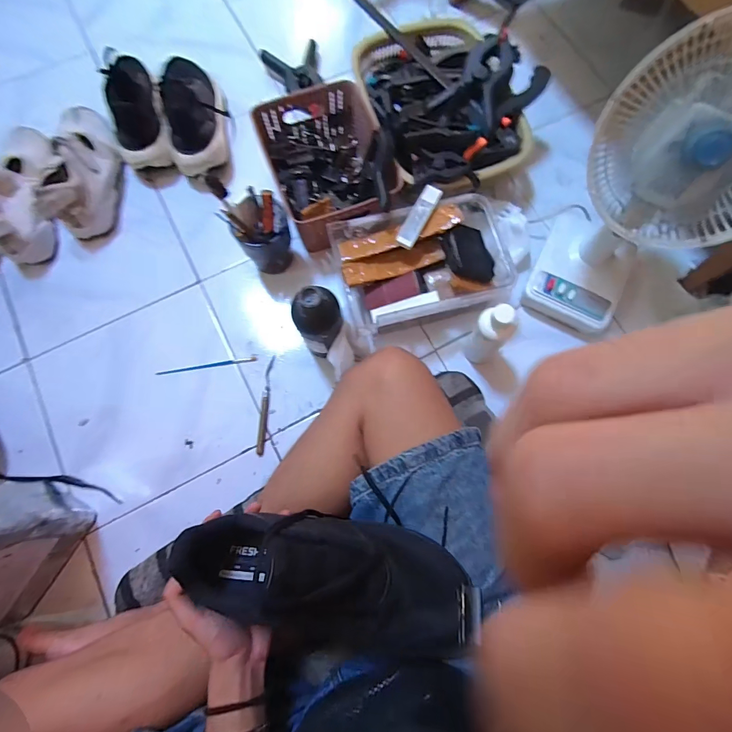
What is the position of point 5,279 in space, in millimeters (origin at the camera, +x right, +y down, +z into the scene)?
(-630, -152, 659)

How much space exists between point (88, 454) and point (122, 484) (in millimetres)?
70

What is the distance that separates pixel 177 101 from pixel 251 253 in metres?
0.32

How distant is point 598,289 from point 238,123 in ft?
2.41

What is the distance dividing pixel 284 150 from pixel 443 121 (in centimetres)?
28.0

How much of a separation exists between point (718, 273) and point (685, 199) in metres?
0.23

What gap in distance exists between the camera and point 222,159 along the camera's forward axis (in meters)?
0.70

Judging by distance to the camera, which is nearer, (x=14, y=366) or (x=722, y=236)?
(x=722, y=236)

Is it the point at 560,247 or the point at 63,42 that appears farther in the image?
the point at 63,42

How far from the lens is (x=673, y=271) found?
2.152 feet

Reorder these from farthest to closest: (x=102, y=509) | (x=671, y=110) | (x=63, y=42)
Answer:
(x=63, y=42) > (x=102, y=509) > (x=671, y=110)

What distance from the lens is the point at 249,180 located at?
770mm

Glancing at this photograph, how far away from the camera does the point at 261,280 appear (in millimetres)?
651

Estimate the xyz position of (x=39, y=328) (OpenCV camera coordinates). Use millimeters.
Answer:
(-564, -64, 651)

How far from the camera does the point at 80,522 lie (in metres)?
0.51

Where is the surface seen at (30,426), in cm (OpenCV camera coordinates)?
(-52.0, 9.4, 58.4)

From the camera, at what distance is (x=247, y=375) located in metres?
0.62

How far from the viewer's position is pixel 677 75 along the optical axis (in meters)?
0.41

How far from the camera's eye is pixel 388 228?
0.59 meters

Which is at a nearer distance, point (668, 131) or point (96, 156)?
point (668, 131)

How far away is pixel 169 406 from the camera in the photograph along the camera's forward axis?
1.978ft

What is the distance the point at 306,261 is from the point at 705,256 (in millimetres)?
664

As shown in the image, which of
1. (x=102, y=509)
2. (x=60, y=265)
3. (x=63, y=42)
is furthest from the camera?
(x=63, y=42)
